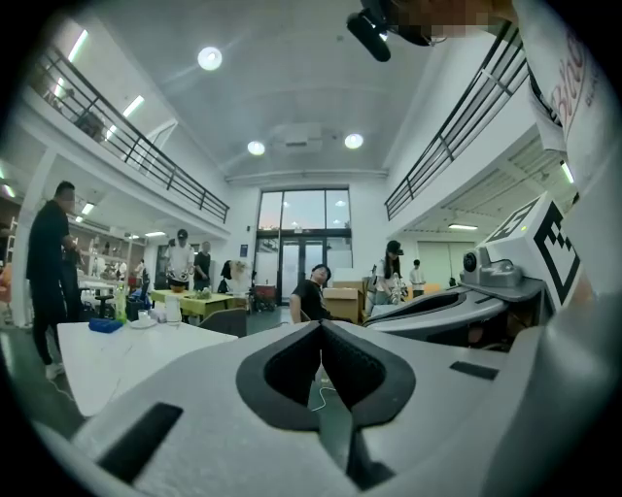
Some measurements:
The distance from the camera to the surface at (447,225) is 3729 millimeters.
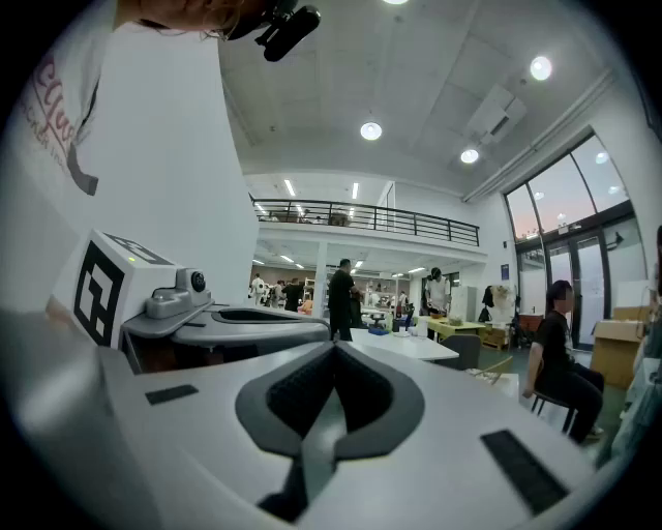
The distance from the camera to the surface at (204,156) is 972 millimeters.
